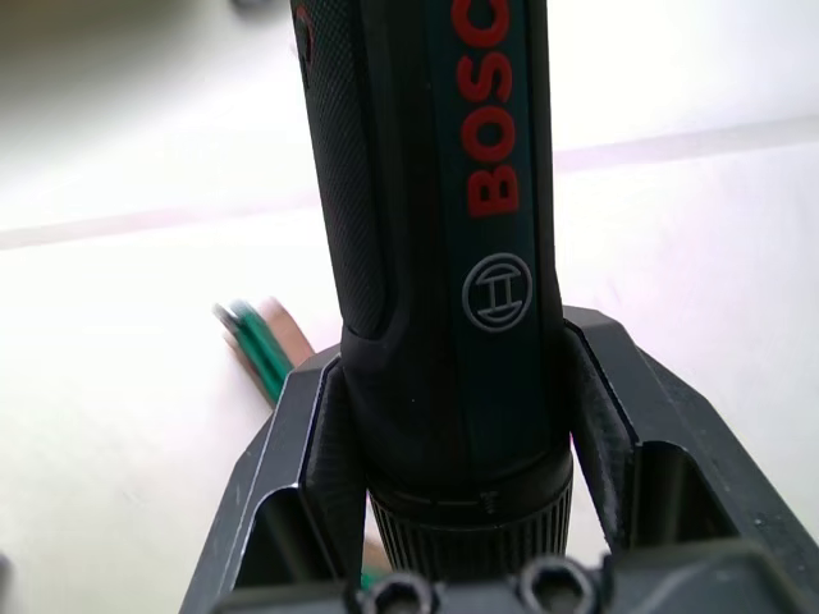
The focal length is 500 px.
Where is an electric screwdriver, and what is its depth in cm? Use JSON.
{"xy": [428, 90], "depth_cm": 5.7}
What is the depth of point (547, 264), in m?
0.070
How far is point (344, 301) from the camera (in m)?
0.071
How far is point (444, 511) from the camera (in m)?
0.076
